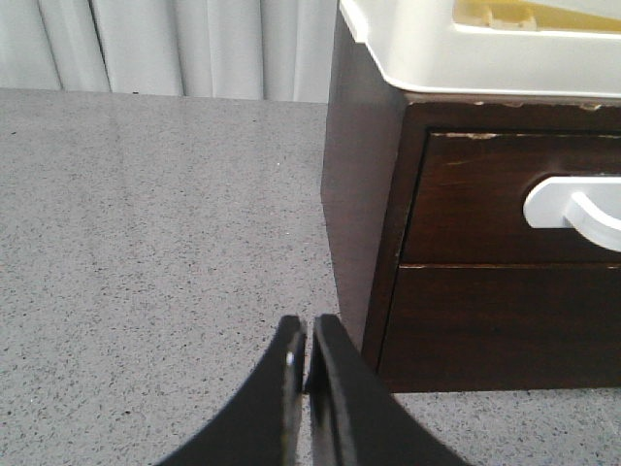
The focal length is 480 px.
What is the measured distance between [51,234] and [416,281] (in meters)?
0.35

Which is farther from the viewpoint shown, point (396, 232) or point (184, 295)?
point (184, 295)

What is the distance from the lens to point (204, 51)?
0.69m

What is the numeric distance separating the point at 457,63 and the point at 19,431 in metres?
0.33

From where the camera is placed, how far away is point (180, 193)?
0.52m

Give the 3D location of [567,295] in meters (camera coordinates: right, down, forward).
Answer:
(0.150, 0.048, 0.283)

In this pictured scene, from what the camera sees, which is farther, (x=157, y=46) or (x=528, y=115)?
(x=157, y=46)

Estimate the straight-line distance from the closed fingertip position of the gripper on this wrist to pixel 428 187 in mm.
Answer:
140

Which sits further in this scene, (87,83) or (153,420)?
(87,83)

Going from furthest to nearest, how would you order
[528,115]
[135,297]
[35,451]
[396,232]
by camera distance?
[135,297] > [35,451] > [396,232] > [528,115]

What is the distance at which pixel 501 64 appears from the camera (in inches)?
8.24

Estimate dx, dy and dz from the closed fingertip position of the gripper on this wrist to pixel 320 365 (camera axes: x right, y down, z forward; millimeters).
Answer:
(2, -3, -21)

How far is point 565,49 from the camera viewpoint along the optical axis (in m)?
0.21

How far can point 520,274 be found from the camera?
0.27 m

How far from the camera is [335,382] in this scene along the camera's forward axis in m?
0.08

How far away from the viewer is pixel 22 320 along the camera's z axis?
1.199 ft

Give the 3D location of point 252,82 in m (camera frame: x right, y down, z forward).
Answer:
(-0.087, -0.196, 0.713)

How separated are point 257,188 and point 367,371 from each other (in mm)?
455

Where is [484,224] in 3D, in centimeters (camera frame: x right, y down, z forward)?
(9.0, 0.6, 25.0)

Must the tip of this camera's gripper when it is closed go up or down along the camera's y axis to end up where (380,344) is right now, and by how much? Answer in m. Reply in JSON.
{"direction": "down", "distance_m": 0.049}

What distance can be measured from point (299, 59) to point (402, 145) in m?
0.52

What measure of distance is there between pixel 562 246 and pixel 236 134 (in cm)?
46.1

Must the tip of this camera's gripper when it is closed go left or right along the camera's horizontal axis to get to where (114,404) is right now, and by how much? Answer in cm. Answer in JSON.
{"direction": "left", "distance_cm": 12.8}

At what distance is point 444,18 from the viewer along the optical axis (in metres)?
0.20

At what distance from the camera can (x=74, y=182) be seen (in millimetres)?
523

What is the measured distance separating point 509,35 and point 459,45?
0.068 ft

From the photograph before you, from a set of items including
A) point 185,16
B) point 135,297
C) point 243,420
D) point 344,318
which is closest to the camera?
point 243,420
